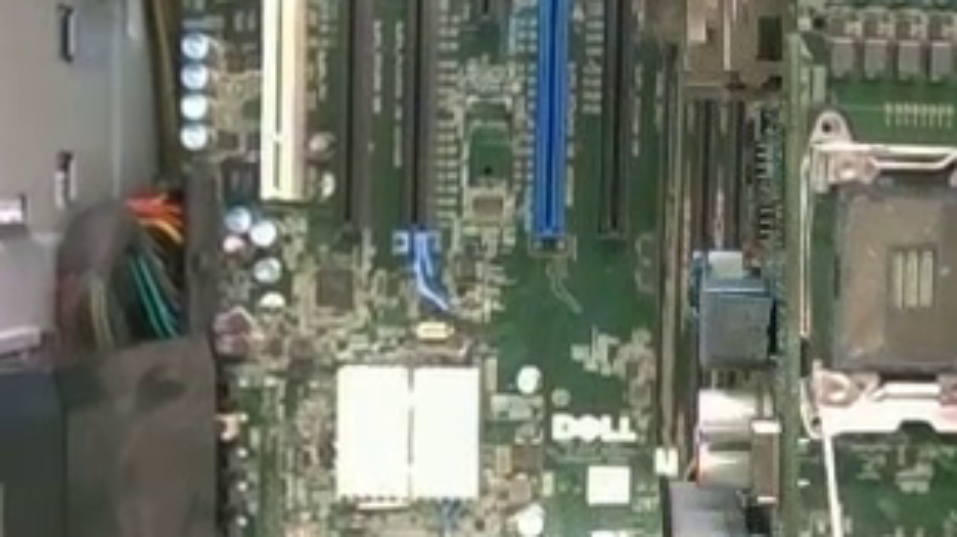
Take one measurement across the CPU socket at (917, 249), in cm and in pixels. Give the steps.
True span: about 8.7 cm
Opposite edges: (911, 422), (922, 146)
Span in pixels = sqrt((922 - 911)^2 + (422 - 146)^2) = 276 px
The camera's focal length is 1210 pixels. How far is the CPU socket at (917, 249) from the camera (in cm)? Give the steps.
Depth = focal length * true span / span in pixels = 1210 * 8.7 / 276 = 38.1 cm
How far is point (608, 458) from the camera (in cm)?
38.5
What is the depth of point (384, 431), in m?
0.376
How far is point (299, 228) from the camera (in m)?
0.376
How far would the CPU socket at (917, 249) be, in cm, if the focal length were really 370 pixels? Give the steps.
Depth = focal length * true span / span in pixels = 370 * 8.7 / 276 = 11.7 cm
